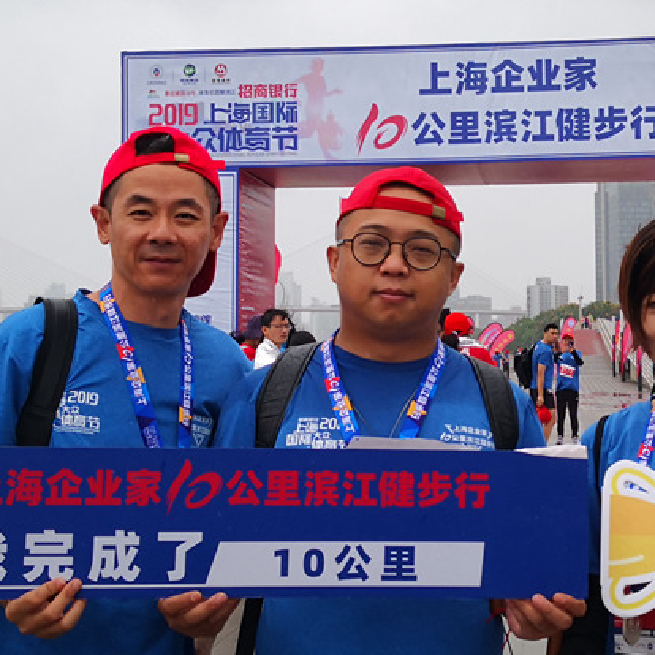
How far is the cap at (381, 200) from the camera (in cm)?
192.0
